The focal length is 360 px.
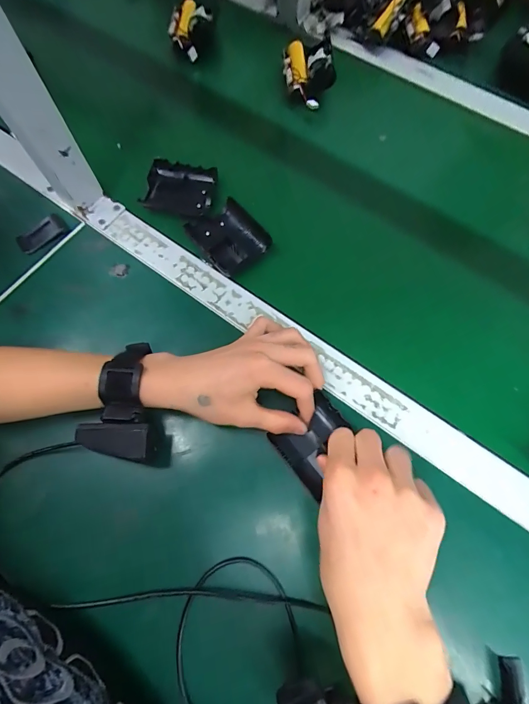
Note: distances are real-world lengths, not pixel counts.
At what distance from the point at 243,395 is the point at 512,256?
36.0cm

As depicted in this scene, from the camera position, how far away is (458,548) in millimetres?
323

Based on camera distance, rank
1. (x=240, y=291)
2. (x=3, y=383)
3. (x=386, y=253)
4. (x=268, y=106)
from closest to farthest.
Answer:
(x=3, y=383) < (x=240, y=291) < (x=386, y=253) < (x=268, y=106)

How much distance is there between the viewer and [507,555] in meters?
0.315

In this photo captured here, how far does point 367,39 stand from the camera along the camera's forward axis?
0.520 meters

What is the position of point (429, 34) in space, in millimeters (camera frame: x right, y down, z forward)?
(230, -444, 497)

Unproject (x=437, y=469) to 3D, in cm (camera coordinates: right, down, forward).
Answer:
(16.3, 11.1, 33.5)

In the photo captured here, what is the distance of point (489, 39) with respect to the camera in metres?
0.496

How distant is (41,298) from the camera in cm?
39.0

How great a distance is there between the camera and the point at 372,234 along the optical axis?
0.425 metres

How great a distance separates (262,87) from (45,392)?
0.671m

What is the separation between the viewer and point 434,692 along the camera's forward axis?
191 millimetres

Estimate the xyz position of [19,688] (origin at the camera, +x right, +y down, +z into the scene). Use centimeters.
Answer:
(-13.5, 18.6, 19.6)

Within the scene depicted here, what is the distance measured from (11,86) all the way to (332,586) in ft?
1.454

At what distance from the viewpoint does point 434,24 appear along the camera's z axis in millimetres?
498

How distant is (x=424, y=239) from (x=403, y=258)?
0.031 meters

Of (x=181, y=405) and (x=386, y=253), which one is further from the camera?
(x=386, y=253)

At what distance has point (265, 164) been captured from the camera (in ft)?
2.374

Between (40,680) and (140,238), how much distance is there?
1.261 ft

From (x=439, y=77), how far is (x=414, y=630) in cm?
67.4

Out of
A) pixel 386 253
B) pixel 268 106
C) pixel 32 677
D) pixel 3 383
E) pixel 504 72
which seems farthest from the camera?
pixel 268 106

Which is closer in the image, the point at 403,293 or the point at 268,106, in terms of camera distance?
the point at 403,293

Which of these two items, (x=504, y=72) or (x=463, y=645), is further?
(x=504, y=72)
